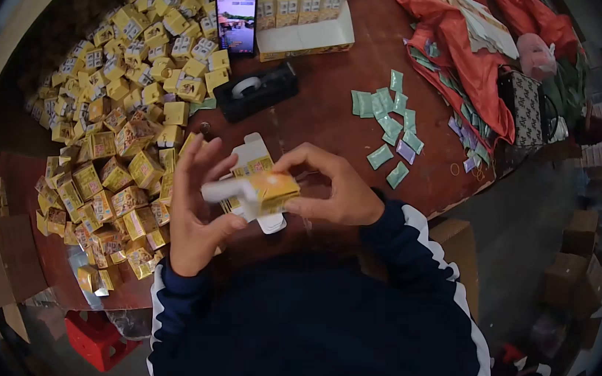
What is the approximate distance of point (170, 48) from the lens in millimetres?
374

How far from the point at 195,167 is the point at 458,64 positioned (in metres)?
0.60

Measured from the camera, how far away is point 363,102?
43.8cm

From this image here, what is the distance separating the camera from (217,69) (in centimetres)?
36.5

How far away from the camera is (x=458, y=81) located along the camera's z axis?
1.460 ft

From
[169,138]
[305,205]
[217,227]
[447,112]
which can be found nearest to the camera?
[217,227]

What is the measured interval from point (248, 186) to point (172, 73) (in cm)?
32.0

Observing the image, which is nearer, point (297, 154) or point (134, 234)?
point (297, 154)

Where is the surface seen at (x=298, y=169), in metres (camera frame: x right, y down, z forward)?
(-0.004, -0.025, 0.312)

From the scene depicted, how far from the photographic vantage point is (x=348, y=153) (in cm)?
43.5

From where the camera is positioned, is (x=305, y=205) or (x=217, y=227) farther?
(x=305, y=205)

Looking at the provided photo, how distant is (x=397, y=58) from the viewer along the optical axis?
45.2 cm

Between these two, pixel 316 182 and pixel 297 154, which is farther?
pixel 316 182

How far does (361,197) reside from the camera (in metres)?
0.26

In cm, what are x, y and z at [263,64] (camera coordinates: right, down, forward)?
(-7.9, -25.7, 42.0)

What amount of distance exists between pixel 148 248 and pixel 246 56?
42.9cm

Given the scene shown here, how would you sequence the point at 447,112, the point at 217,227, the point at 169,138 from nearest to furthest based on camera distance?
the point at 217,227
the point at 169,138
the point at 447,112

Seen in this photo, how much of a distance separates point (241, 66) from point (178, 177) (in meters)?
0.31

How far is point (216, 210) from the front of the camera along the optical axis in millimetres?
392

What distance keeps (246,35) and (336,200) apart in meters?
0.35

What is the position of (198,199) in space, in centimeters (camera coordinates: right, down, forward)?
(-12.5, 1.5, 25.8)

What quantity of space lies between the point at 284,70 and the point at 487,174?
602mm

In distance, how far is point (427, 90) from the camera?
1.511 ft
